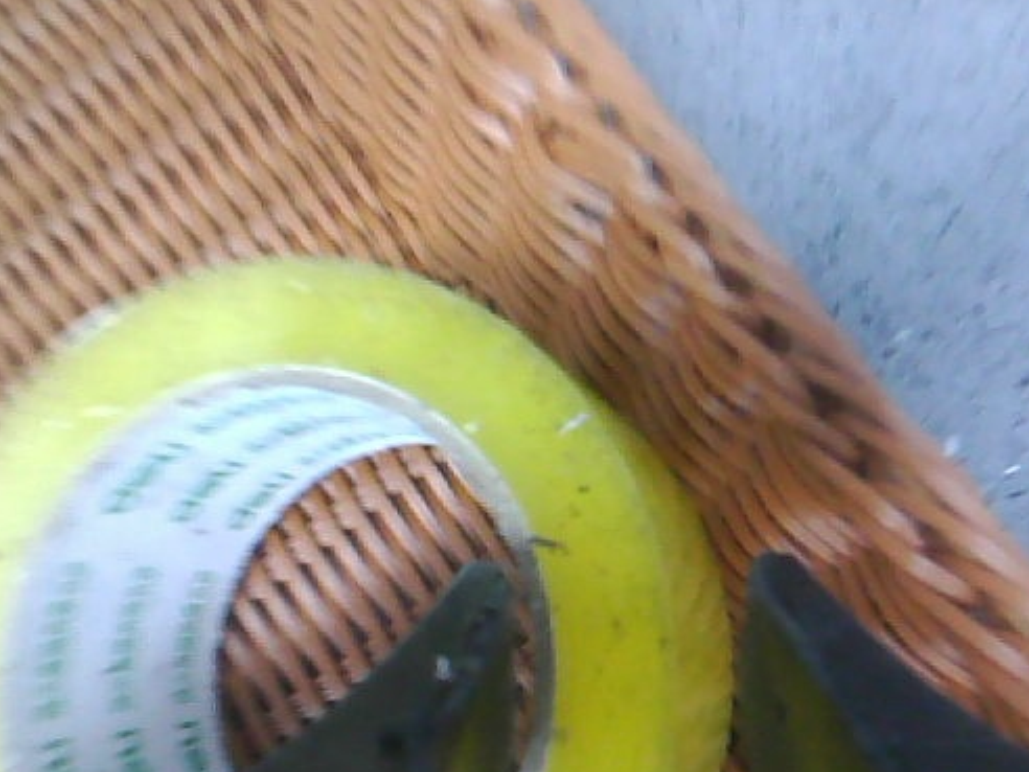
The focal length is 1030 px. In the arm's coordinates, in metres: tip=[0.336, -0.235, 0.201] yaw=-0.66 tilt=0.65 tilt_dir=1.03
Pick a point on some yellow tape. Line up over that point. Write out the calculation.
Yellow tape: at (630, 572)
Going straight down, the gripper lands at: (618, 682)
Error right in the image ≈ 0.000 m
Error up in the image ≈ 0.013 m
Image right, in the arm's axes = (cos(yaw), sin(yaw)) = (cos(-0.66), sin(-0.66)) = (0.790, -0.613)
Image up, in the arm's axes = (-sin(yaw), cos(yaw)) = (0.613, 0.790)
Move = error right * image right + error up * image up = 0.000 * (0.790, -0.613) + 0.013 * (0.613, 0.790) = (0.008, 0.010) m
Target = tip + move = (0.336, -0.235) + (0.008, 0.010) = (0.344, -0.225) m
Distance to move = sqrt(0.008^2 + 0.010^2) = 0.013 m
Lined up before the move (within 0.02 m)? 0.013 < 0.02, so yes
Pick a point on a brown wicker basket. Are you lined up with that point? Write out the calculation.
Brown wicker basket: at (174, 101)
Going straight down, the gripper lands at: (618, 682)
Error right in the image ≈ -0.101 m
Error up in the image ≈ 0.118 m
Image right, in the arm's axes = (cos(yaw), sin(yaw)) = (cos(-0.66), sin(-0.66)) = (0.790, -0.613)
Image up, in the arm's axes = (-sin(yaw), cos(yaw)) = (0.613, 0.790)
Move = error right * image right + error up * image up = -0.101 * (0.790, -0.613) + 0.118 * (0.613, 0.790) = (-0.007, 0.155) m
Target = tip + move = (0.336, -0.235) + (-0.007, 0.155) = (0.329, -0.080) m
Distance to move = sqrt((-0.007)^2 + 0.155^2) = 0.155 m
Lined up (within 0.02 m)? 0.155 >= 0.02, so no
